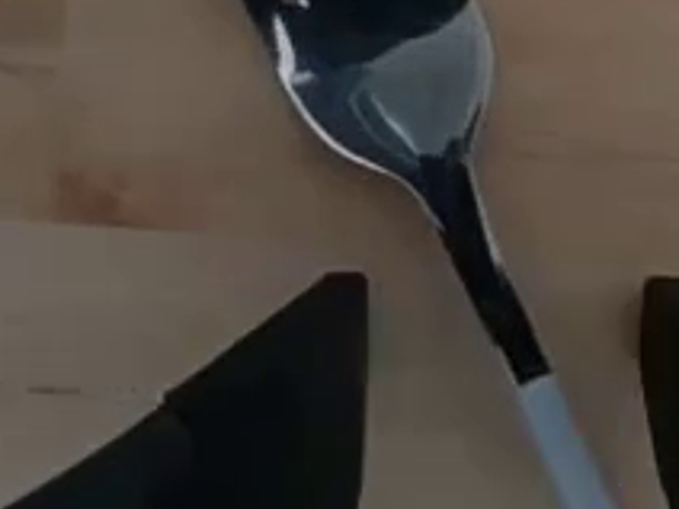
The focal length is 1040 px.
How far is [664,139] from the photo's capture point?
0.11 metres

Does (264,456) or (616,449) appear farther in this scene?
(616,449)

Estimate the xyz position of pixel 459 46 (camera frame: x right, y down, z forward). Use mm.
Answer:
(12, -21, 104)

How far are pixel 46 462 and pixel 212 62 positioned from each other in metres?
0.05

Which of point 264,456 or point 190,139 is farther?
point 190,139

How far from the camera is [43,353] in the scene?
122mm

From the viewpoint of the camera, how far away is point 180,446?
2.75 inches

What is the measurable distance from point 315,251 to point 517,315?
0.90 inches

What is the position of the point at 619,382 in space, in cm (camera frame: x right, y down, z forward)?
(3.2, 1.4, 11.6)

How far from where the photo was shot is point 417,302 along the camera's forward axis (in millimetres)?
115

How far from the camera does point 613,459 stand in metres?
0.12

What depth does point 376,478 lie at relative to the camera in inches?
4.81

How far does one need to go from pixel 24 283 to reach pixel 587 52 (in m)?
0.07

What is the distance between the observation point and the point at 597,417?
0.12m

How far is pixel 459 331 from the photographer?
4.57 inches

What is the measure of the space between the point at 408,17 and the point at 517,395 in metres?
0.04

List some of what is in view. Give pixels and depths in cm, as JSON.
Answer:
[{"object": "fork", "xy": [392, 78], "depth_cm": 10.4}]
